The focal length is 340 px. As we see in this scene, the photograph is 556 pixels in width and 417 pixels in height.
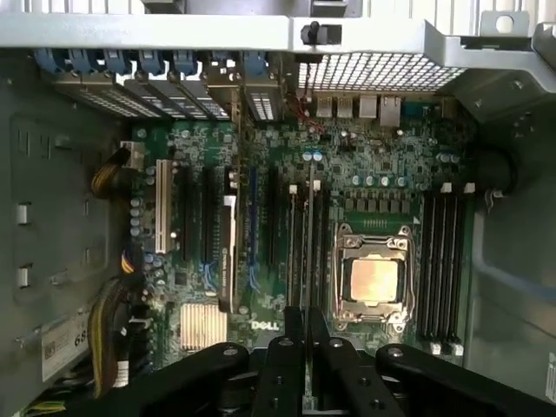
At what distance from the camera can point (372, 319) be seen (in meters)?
0.320

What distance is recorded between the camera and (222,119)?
1.035 ft

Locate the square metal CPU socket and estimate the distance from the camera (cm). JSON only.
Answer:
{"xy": [374, 277], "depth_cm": 31.6}

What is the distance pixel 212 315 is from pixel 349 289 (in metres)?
0.131

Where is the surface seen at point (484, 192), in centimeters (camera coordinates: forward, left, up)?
(30.2, -18.4, 1.8)

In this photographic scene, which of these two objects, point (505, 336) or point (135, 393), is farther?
point (505, 336)

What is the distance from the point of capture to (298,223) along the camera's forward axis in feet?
1.042

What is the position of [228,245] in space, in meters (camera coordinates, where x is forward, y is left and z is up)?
(0.254, 0.036, -0.024)

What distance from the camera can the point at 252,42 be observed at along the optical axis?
16.5 centimetres

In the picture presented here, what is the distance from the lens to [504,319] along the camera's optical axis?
10.58 inches

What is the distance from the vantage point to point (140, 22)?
0.543 feet

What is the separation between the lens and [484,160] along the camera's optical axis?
0.299 metres

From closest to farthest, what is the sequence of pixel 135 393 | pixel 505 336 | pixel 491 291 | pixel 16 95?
pixel 135 393, pixel 16 95, pixel 505 336, pixel 491 291

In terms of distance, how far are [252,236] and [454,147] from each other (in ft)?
0.673

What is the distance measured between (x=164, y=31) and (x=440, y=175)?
0.260m

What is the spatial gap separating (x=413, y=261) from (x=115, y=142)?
294mm

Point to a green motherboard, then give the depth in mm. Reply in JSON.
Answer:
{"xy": [383, 156], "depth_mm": 315}

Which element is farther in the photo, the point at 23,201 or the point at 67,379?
the point at 67,379

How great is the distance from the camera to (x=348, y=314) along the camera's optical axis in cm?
32.1
